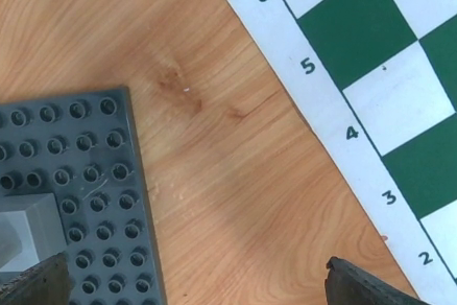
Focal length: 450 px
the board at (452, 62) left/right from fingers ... Right 10.9 centimeters.
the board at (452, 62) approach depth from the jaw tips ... 9.1 centimeters.
